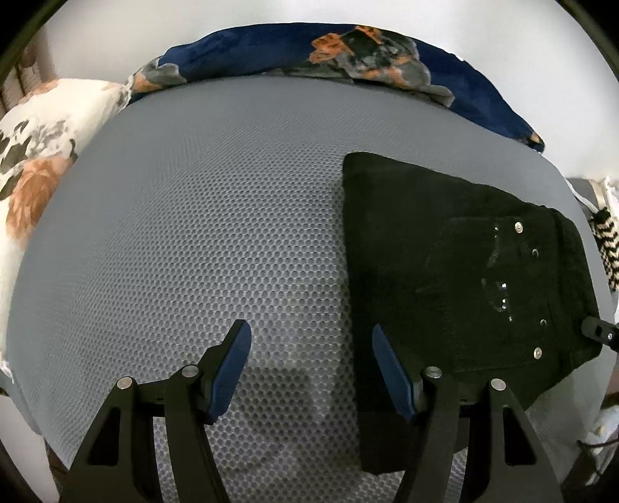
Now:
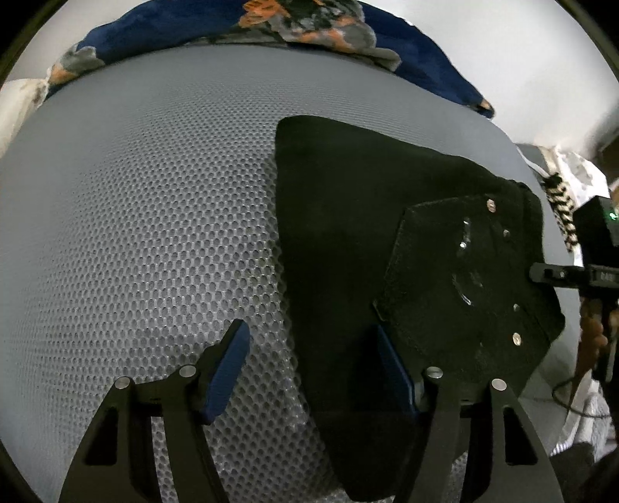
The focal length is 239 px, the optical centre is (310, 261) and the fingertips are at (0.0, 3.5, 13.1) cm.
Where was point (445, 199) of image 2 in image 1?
[477, 218]
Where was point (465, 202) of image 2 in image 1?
[496, 222]
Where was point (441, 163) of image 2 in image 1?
[473, 189]
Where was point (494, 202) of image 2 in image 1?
[522, 224]
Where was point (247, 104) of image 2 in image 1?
[317, 135]
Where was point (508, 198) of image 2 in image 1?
[536, 221]
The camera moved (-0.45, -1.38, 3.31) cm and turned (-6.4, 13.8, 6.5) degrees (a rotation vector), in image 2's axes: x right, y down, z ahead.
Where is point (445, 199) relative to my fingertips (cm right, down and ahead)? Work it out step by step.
In image 1: (477, 218)
Lens distortion: too large to triangulate
Depth ≈ 13.6 cm
Right of the camera ≈ 9.0 cm
Down from the camera ≈ -4.1 cm
From the fingertips = (right, down, depth) − fingertips = (9.0, -4.1, 13.6) − (0.0, 3.5, 13.1) = (9.0, -7.6, 0.5) cm
Between the fingers? no
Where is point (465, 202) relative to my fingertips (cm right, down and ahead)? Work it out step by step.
In image 1: (496, 222)
Lens distortion: too large to triangulate
Depth ≈ 13.7 cm
Right of the camera ≈ 10.8 cm
Down from the camera ≈ -4.1 cm
From the fingertips = (right, down, depth) − fingertips = (10.8, -4.1, 13.7) − (0.0, 3.5, 13.1) = (10.8, -7.6, 0.6) cm
Between the fingers? no
